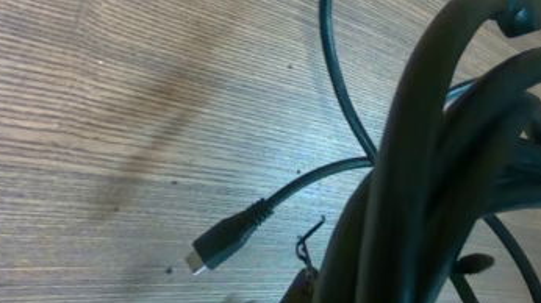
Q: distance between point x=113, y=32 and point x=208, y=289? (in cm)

~14.8 cm

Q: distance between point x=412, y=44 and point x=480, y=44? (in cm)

~8.0 cm

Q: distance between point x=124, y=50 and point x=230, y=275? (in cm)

~13.9 cm

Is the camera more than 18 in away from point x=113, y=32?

no

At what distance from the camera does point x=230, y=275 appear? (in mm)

~302 mm

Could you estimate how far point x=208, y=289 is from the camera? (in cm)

~29.6 cm

